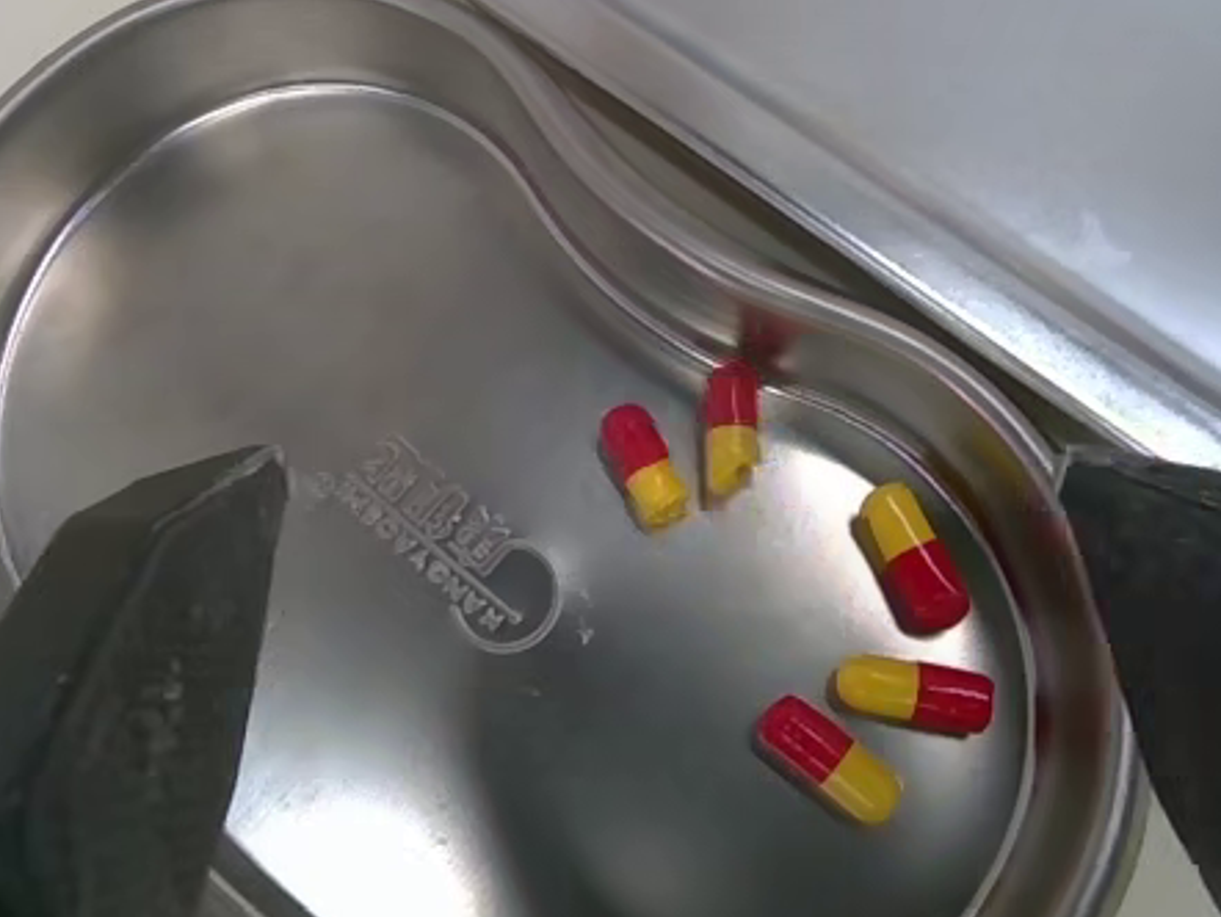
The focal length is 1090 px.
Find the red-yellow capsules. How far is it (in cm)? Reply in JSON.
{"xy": [904, 556], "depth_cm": 14.0}
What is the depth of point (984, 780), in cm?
13.3
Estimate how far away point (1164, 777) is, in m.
0.084
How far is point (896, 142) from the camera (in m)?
0.173
